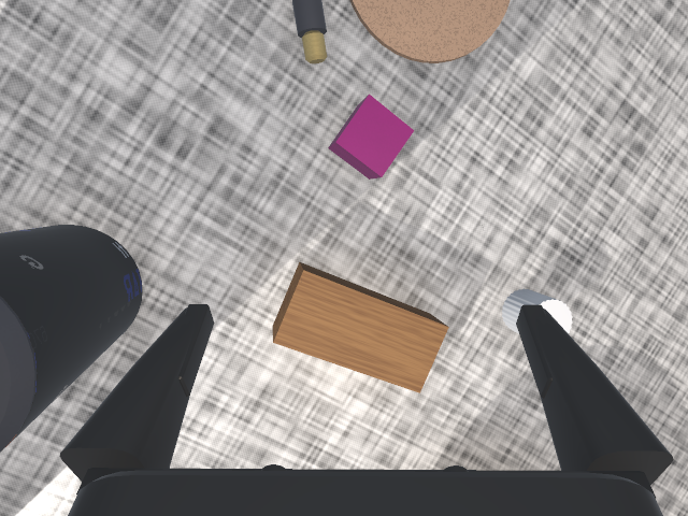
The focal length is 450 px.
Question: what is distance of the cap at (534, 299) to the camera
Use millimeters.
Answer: 260 millimeters.

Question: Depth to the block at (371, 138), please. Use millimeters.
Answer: 225 millimeters.

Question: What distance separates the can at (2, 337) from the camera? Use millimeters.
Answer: 124 millimeters.

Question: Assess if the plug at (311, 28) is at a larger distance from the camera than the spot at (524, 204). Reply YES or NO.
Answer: NO.

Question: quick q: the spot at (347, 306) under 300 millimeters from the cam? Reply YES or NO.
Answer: YES.

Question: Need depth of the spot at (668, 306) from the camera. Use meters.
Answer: 0.304 meters.

